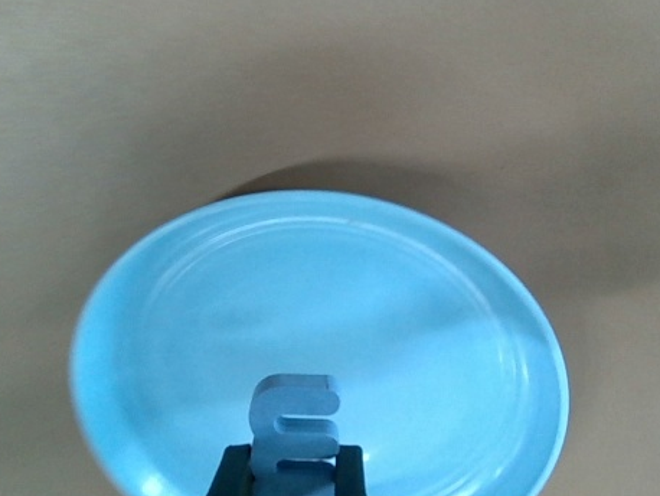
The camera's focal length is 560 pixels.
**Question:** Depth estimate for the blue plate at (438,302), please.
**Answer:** around 8.5 in

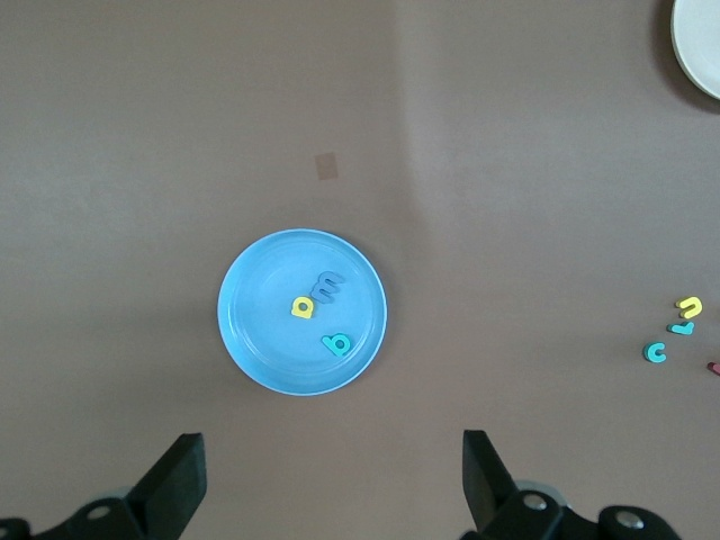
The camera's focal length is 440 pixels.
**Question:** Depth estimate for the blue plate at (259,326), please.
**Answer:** around 20.9 in

